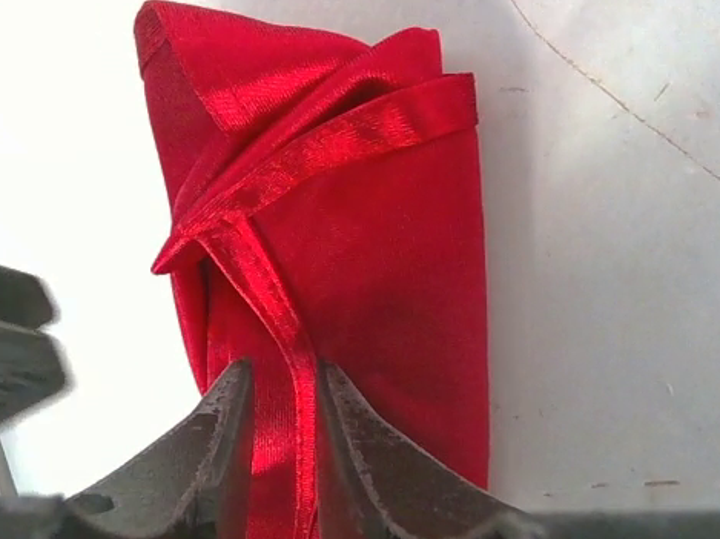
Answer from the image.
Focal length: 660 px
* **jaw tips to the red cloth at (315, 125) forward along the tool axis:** 1.2 inches
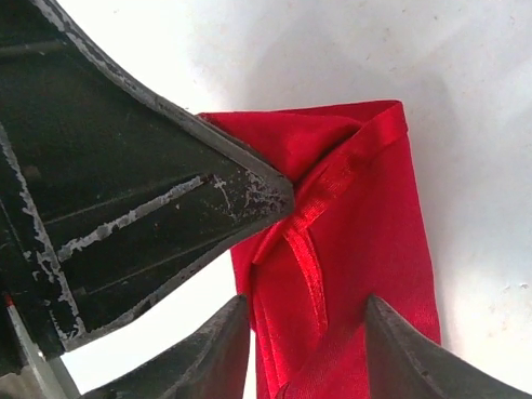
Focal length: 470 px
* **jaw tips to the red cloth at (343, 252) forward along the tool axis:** 0.8 inches
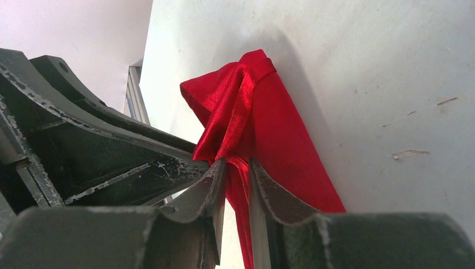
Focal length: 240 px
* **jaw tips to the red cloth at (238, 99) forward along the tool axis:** 0.6 inches
